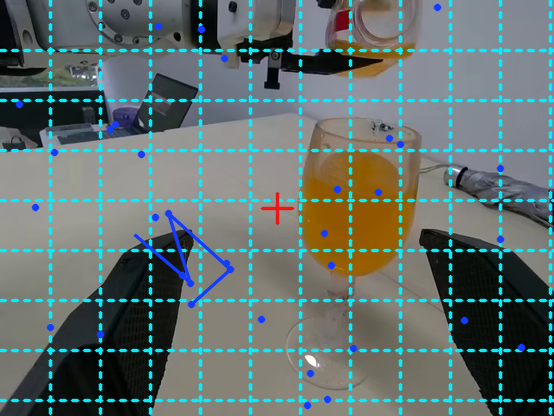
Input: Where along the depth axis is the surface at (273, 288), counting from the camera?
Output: 0.323 m
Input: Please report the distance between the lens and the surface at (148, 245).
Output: 0.084 m
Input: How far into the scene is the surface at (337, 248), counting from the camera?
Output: 0.194 m
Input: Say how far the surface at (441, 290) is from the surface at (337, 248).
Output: 0.101 m
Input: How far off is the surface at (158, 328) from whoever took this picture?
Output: 0.075 m
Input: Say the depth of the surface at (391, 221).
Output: 0.185 m
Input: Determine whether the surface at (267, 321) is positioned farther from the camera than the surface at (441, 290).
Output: Yes
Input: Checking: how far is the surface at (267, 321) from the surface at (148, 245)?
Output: 0.222 m
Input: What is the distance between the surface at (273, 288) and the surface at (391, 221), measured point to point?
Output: 0.167 m
